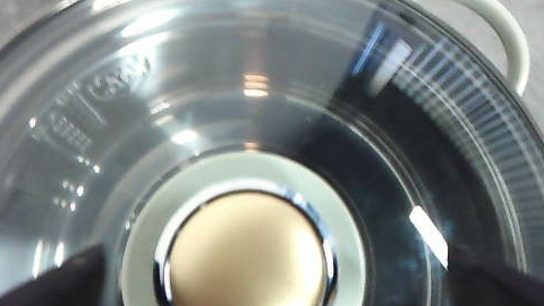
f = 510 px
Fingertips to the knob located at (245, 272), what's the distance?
The gap is 0.9 centimeters.
